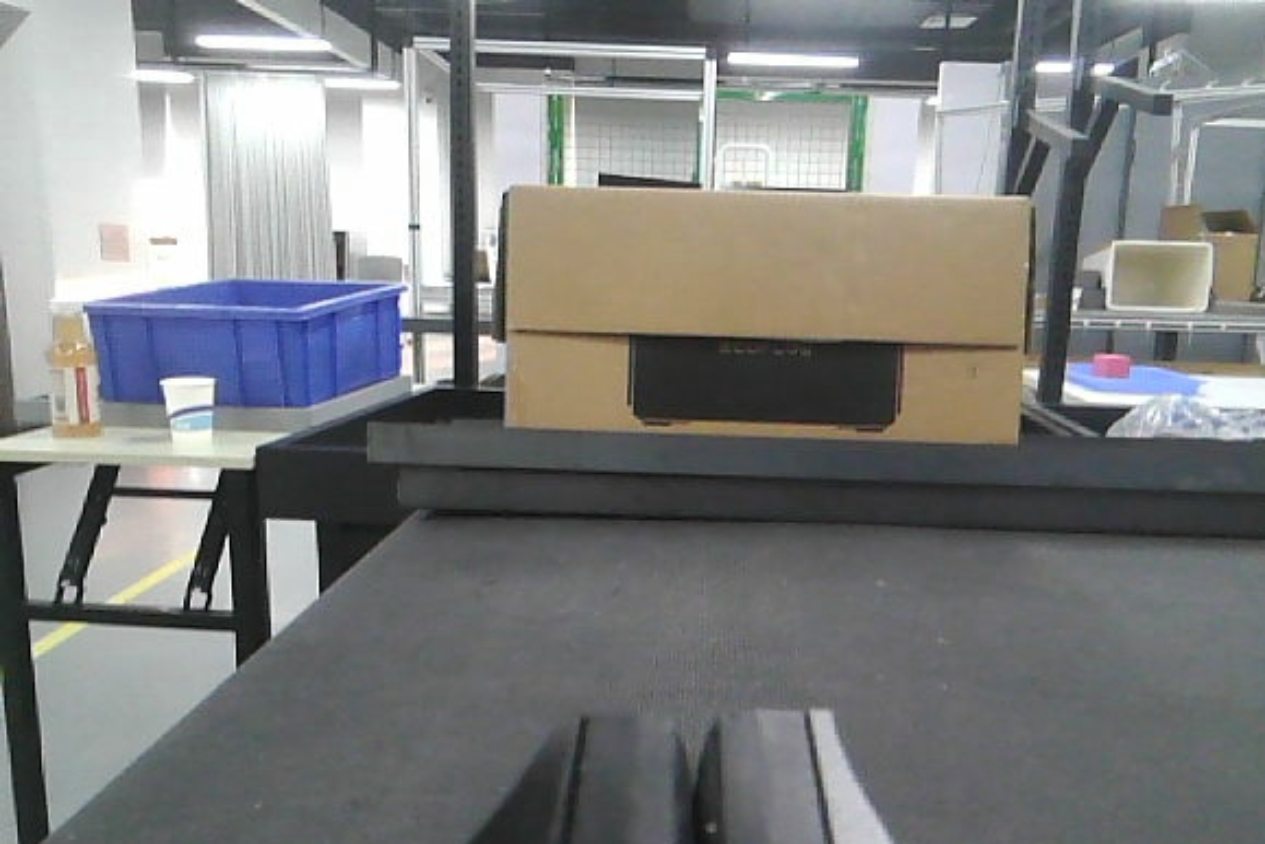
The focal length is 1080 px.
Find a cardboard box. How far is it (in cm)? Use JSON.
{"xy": [767, 311], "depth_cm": 93.7}
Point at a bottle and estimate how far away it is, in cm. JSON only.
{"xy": [77, 370], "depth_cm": 142.9}
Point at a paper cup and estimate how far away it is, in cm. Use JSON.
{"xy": [188, 405], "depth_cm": 142.7}
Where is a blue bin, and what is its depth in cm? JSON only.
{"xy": [245, 342], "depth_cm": 149.5}
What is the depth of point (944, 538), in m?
0.909
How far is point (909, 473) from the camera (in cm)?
93.0
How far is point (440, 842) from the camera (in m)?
0.448
